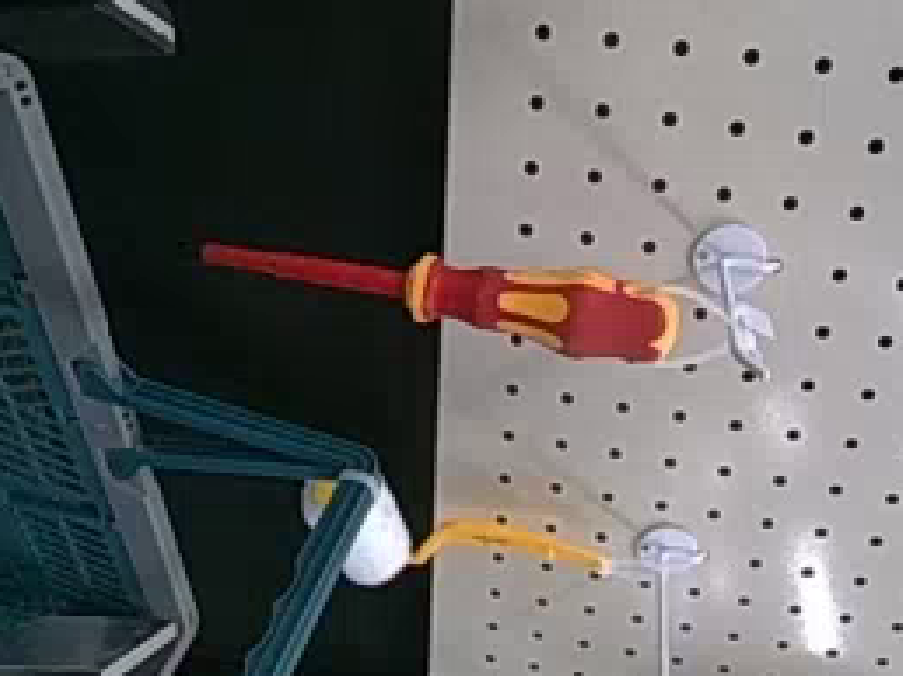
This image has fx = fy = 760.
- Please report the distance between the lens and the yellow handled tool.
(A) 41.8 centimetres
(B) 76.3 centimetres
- A
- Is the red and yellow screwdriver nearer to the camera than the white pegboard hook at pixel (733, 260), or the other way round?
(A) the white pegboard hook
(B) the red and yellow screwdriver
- B
